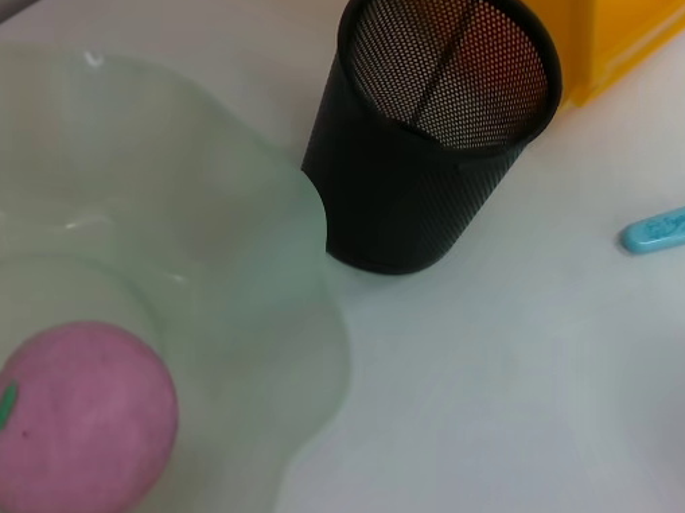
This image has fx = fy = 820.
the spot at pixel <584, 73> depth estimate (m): 0.36
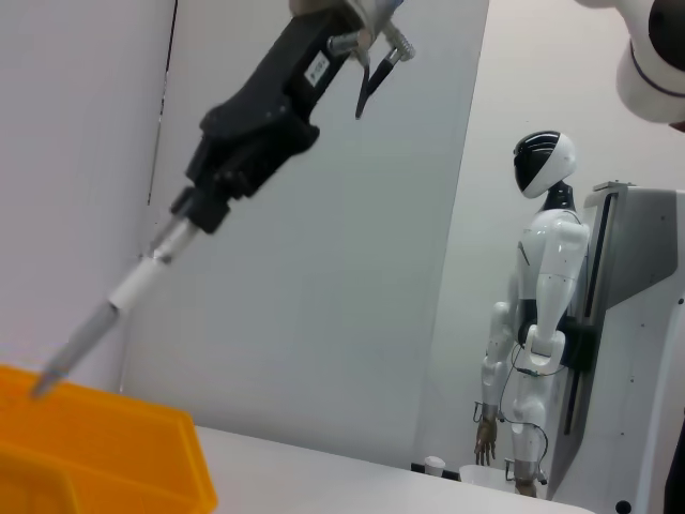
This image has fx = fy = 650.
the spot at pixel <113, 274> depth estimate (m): 0.81
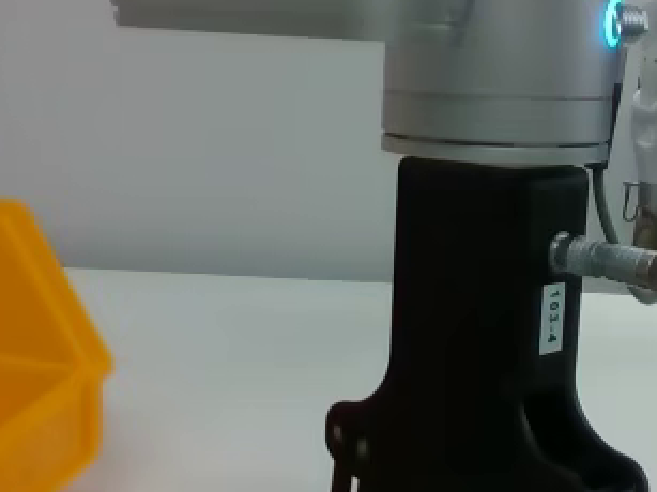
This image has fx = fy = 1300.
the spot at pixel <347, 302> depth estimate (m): 0.77
